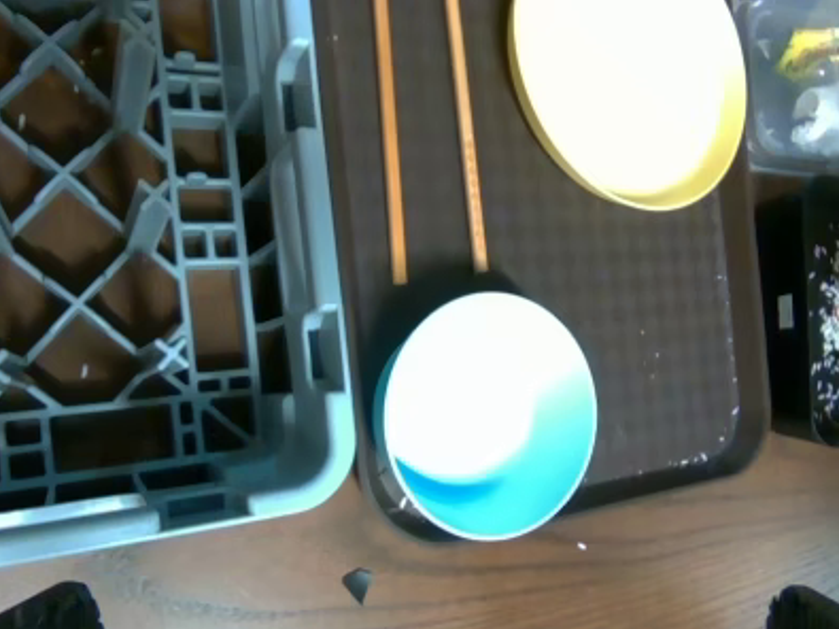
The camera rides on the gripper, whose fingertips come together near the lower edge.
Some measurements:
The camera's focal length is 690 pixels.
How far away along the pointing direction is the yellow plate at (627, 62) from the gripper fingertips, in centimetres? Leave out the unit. 41.0
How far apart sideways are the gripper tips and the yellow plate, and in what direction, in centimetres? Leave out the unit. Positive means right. 12.9
